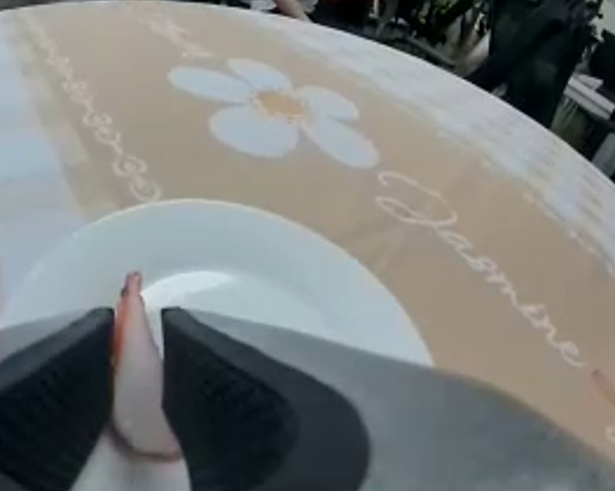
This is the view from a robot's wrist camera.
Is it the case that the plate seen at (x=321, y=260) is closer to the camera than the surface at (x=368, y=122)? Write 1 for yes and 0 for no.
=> 1
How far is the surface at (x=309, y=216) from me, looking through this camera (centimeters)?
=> It's about 20.3 centimeters away.
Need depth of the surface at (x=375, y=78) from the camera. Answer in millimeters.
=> Close to 444 millimeters.
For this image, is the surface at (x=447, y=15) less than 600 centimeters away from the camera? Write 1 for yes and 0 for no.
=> 1
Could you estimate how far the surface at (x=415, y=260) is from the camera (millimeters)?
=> Looks like 215 millimeters.
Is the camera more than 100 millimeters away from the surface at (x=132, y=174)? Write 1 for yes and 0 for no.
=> 1
